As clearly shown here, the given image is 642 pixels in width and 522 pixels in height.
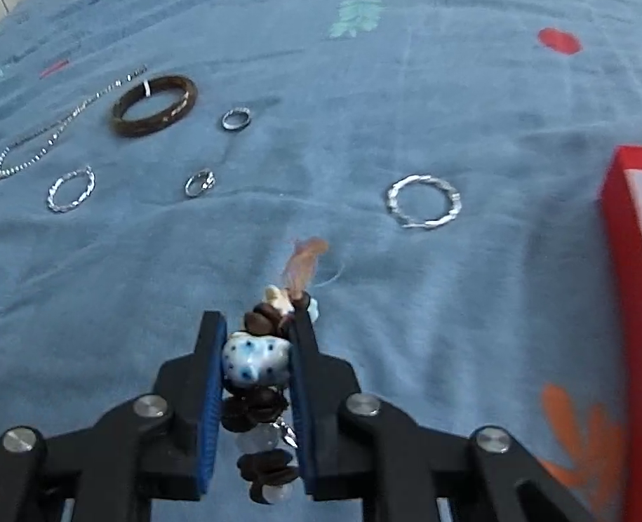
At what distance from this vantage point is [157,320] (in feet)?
0.656

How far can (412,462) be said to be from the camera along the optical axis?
69 mm

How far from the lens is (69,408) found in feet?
0.584

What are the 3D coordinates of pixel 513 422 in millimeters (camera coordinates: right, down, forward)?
(79, 66, 155)

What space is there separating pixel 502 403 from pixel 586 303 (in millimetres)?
68

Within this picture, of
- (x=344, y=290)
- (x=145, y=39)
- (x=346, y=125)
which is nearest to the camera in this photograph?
(x=344, y=290)

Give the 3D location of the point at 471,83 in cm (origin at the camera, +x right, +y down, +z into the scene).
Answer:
(11.6, -12.7, 28.8)

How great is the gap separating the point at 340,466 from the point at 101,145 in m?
0.305

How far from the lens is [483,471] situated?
6.7cm

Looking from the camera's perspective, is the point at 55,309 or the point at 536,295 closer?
the point at 536,295

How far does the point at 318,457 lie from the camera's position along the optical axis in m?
0.074

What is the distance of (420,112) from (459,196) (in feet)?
0.258

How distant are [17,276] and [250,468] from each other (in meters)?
0.222

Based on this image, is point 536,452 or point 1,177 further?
point 1,177

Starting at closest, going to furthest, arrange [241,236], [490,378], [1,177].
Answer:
[490,378], [241,236], [1,177]

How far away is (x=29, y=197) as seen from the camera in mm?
271

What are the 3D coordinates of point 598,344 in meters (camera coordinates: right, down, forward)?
(0.130, 0.042, 0.167)

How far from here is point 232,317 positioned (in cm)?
19.6

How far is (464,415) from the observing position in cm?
16.0

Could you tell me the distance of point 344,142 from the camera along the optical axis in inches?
10.25

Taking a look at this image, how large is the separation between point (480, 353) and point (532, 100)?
198 millimetres

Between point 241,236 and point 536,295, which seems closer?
point 536,295

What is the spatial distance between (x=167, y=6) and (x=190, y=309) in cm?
44.5
